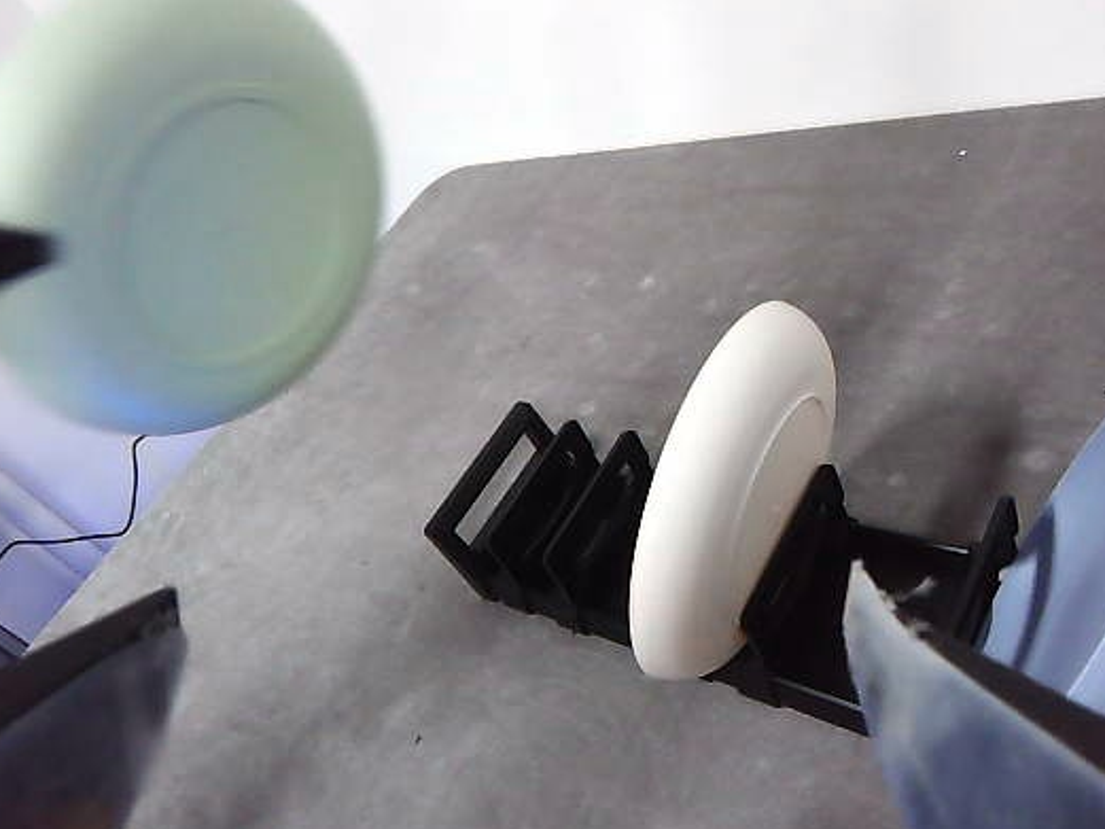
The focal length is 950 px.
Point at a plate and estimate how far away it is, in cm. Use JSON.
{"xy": [747, 444], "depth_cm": 40.8}
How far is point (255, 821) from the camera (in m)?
0.64
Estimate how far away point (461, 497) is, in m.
0.64
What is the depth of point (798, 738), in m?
0.50
